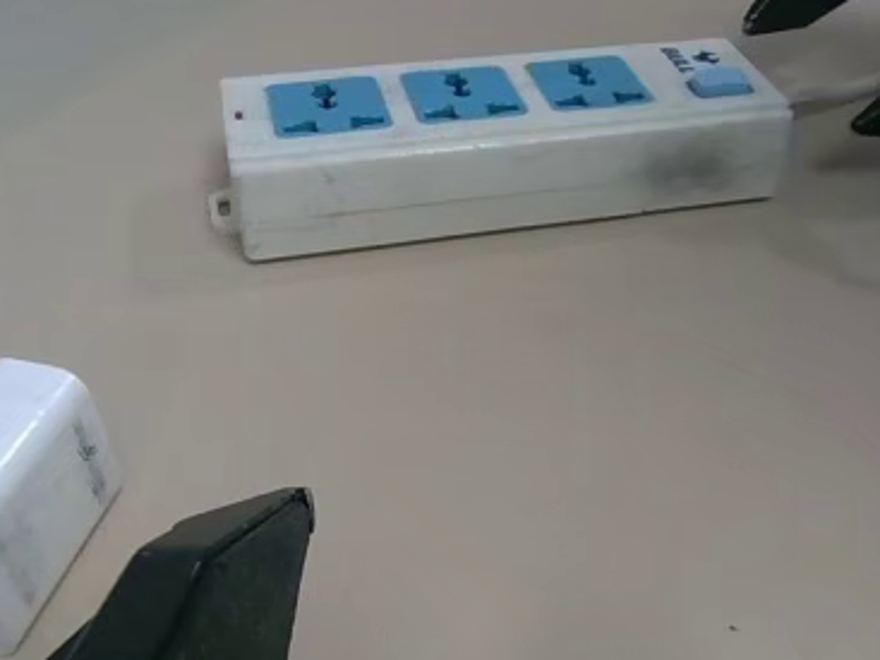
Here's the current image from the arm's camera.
### The power strip, length end to end? Round it. Tell me briefly.
The longest side of the power strip is approximately 17 centimeters.

